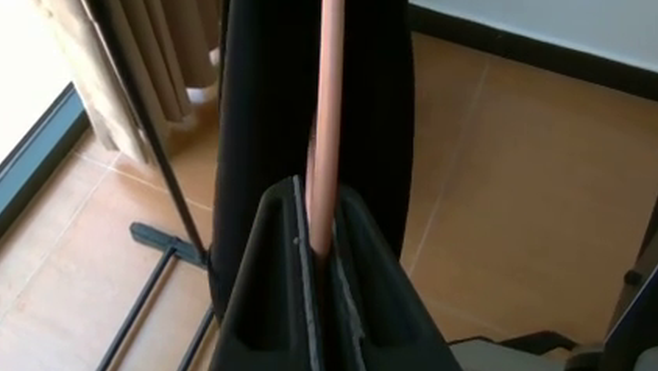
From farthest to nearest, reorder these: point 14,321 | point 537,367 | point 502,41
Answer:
point 502,41 → point 14,321 → point 537,367

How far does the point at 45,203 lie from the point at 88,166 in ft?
0.516

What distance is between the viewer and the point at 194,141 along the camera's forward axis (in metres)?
1.446

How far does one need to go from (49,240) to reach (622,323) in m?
1.299

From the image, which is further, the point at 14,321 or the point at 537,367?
the point at 14,321

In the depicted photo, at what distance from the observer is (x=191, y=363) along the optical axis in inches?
43.40

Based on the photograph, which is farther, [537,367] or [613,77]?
[613,77]

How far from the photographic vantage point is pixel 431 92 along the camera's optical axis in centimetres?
152.8

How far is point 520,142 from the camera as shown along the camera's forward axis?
1439mm

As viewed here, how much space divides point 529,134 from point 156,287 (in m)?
1.076

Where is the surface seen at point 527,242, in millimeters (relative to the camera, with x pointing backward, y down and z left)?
(-1277, 141, -478)

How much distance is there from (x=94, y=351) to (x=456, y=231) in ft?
3.020

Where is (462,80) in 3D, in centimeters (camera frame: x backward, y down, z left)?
(-155.7, -30.7, -38.4)

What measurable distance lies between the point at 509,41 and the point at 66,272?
1398 mm

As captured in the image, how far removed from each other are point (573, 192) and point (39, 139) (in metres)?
1.452

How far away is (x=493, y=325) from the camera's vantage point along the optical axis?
1162mm

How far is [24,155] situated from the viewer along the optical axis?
1.331 metres

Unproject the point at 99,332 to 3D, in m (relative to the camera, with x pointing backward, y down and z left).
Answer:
(-1.132, 0.352, 0.551)

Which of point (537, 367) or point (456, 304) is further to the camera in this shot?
point (456, 304)

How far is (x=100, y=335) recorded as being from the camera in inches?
44.37

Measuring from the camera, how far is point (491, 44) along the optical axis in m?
1.595

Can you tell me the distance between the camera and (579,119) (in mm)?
1495

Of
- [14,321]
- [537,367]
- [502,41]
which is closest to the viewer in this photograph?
[537,367]
